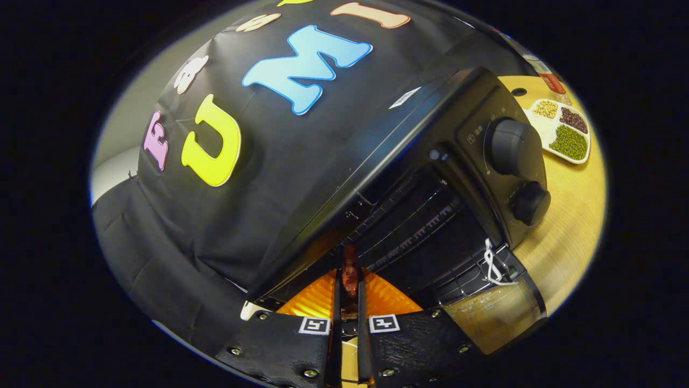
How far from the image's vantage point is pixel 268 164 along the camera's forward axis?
447mm

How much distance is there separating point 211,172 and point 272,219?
29.3 centimetres

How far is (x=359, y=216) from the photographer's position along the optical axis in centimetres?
8.8

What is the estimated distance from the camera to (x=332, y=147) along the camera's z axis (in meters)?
0.437

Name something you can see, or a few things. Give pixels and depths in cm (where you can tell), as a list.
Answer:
- wire rack (420,221)
- black electric oven (431,140): 7.5 cm
- bottle (543,73)

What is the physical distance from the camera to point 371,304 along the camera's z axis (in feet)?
0.271

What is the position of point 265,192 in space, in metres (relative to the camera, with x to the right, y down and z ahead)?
(-0.247, -0.018, 0.488)

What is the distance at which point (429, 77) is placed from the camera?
301 mm

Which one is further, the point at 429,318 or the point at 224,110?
the point at 224,110

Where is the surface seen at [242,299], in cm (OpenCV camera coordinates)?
(-55.1, 61.4, 63.6)

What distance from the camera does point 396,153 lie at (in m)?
0.078

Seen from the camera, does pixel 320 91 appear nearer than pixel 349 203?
No

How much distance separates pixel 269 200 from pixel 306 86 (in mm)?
401

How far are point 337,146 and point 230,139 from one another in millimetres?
336

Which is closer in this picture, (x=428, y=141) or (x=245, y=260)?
(x=428, y=141)

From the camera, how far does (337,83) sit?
367 millimetres

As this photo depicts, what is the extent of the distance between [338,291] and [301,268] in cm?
3.2

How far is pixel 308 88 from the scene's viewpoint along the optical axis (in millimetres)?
377
